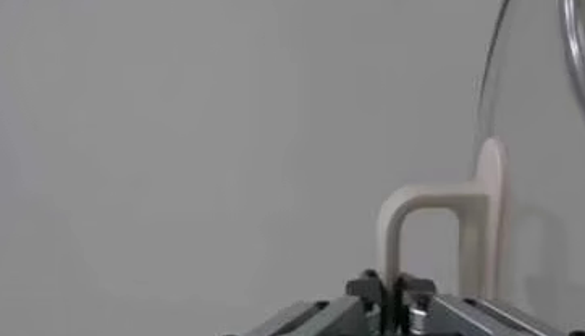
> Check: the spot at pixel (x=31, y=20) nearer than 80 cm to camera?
yes
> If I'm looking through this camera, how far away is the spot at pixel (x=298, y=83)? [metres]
0.531 m
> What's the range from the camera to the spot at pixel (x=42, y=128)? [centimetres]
56.8 cm
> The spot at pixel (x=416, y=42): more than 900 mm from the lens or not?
no
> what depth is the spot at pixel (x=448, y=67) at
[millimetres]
512 mm
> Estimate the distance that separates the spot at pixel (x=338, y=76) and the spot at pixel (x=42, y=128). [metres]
0.302 m
